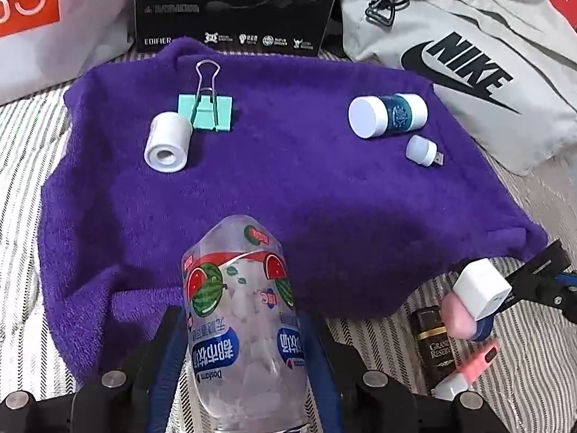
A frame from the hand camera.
Left/right direction to push the green binder clip to the grey Nike bag located at (476, 66): right.
Since the blue-and-white cylinder won't move, the white roll must go to the right in the image to meet it.
Horizontal move in the image needed to bring the grey Nike bag located at (476, 66) to the purple towel located at (276, 191): left.
The horizontal direction the small USB light must move in the image to reach the green binder clip is left.
